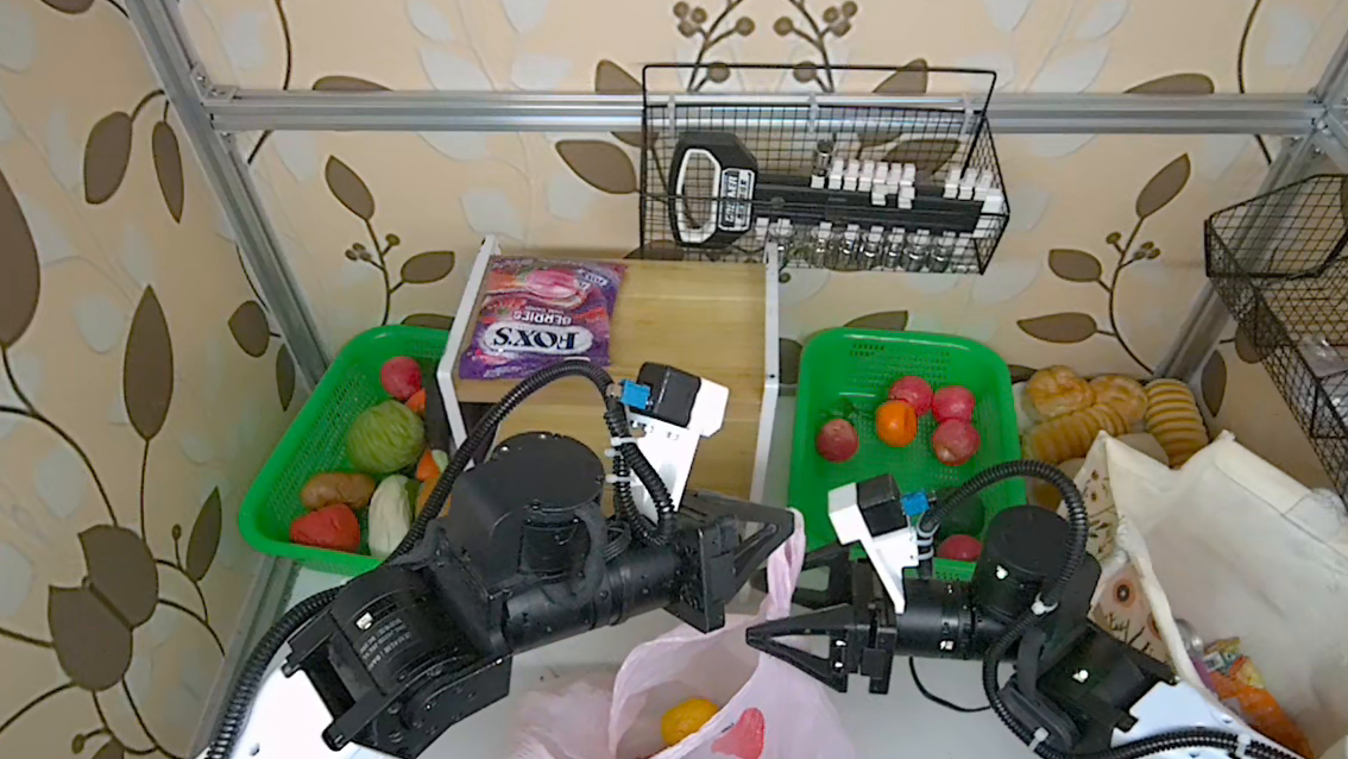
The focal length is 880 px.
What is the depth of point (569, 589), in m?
0.463
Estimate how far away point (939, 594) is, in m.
0.619
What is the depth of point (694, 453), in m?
0.496
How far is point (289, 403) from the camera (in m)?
1.186
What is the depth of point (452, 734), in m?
0.442
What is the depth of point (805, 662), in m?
0.618
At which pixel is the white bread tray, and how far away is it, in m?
(1064, 408), 1.150 m
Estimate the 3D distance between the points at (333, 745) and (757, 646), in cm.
30.8
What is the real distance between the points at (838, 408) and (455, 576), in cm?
80.8
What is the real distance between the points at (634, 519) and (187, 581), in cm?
69.1
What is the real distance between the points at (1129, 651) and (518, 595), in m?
0.402
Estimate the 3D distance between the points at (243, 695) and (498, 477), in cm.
15.6
